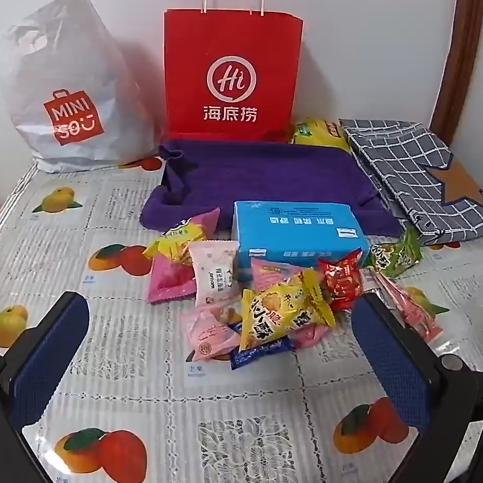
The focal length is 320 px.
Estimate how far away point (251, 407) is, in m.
0.241
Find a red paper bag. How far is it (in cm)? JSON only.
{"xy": [230, 64], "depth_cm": 49.5}
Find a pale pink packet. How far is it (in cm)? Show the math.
Pixel: (213, 257)
Opposite edges: (212, 240), (220, 302)
Span in the image = sqrt((220 - 212)**2 + (302 - 240)**2) = 63 px
True span ~ 6.6 cm
Distance from the camera = focal length * true span / span in the image = 320 * 6.6 / 63 = 33.5 cm
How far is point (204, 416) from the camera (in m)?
0.233
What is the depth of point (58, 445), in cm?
19.0
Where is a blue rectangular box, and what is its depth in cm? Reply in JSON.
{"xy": [296, 234], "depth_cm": 34.8}
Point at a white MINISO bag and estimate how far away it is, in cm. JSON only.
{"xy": [70, 87], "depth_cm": 43.7}
